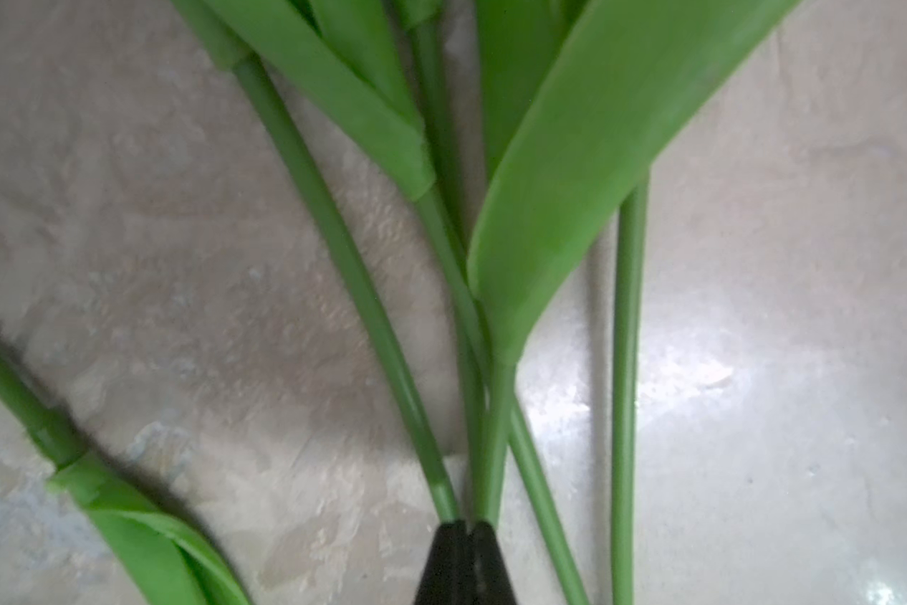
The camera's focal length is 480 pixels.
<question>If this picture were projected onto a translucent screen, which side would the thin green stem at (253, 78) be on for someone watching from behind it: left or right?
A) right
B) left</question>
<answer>A</answer>
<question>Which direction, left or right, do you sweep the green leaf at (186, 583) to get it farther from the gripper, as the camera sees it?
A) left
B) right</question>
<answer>A</answer>
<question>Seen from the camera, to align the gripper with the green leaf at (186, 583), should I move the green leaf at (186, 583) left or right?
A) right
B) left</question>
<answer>A</answer>
